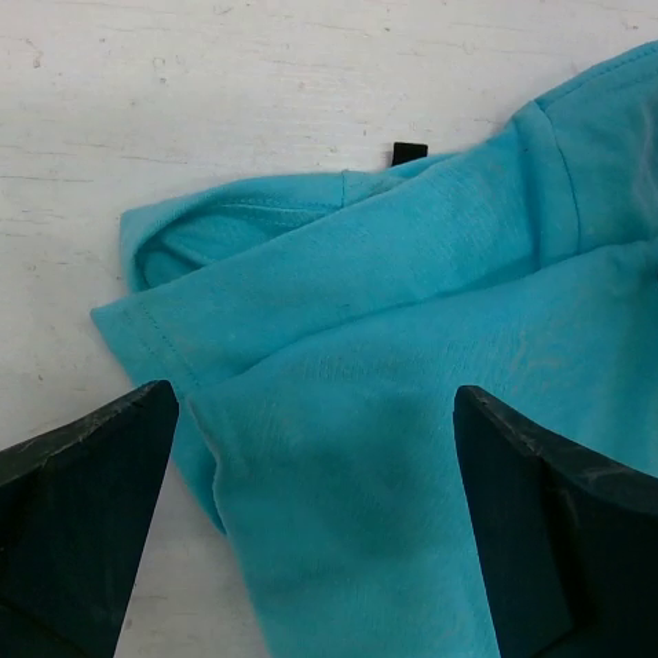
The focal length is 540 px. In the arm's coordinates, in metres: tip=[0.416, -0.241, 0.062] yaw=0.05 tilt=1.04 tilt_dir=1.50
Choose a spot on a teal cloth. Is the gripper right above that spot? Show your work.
Teal cloth: pixel (315, 310)
Where the gripper would land: (303, 397)
Offset right in the image ≈ 0.005 m
Offset up in the image ≈ 0.029 m
Image right, in the arm's axes = (cos(yaw), sin(yaw)) = (cos(0.05), sin(0.05)) = (0.999, 0.050)
Image up, in the arm's axes = (-sin(yaw), cos(yaw)) = (-0.050, 0.999)
Move = offset right × image right + offset up × image up = 0.005 × (0.999, 0.050) + 0.029 × (-0.050, 0.999) = (0.004, 0.029) m
Target = tip + move = (0.416, -0.241) + (0.004, 0.029) = (0.420, -0.212) m
Distance to move = √(0.004² + 0.029²) = 0.029 m
Lined up (within 0.02 m)? 0.029 ≥ 0.02, so no
